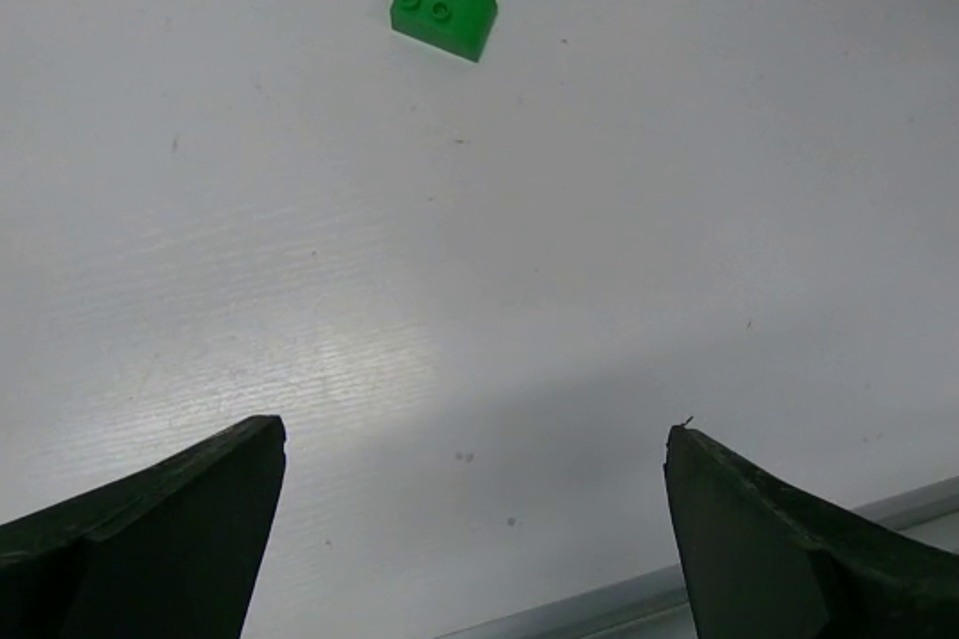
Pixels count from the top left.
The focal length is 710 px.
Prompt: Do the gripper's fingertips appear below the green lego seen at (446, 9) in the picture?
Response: yep

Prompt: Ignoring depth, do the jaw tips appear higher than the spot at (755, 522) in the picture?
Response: yep

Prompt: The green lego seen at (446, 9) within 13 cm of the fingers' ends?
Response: nope

